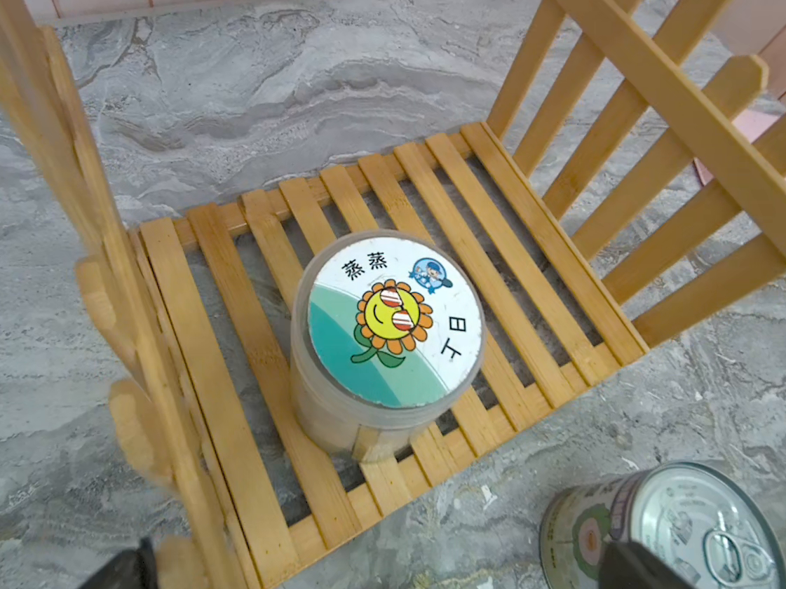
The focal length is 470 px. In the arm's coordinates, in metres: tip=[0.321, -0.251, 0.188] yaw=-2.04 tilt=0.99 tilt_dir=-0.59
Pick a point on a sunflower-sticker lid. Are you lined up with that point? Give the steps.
Sunflower-sticker lid: pixel (393, 309)
Where the gripper would land if lowered straight down: (321, 571)
Offset right in the picture ~ 0.018 m
Offset up in the picture ~ 0.089 m
Picture right, in the arm's axes = (cos(yaw), sin(yaw)) = (cos(-2.04), sin(-2.04)) = (-0.452, -0.892)
Picture up, in the arm's axes = (-sin(yaw), cos(yaw)) = (0.892, -0.452)
Move = offset right * picture right + offset up * picture up = 0.018 * (-0.452, -0.892) + 0.089 * (0.892, -0.452) = (0.071, -0.056) m
Goal = tip + move = (0.321, -0.251) + (0.071, -0.056) = (0.392, -0.307) m
Distance to move = sqrt(0.071**2 + (-0.056)**2) = 0.090 m
Lined up (within 0.02 m)? 0.090 >= 0.02, so no
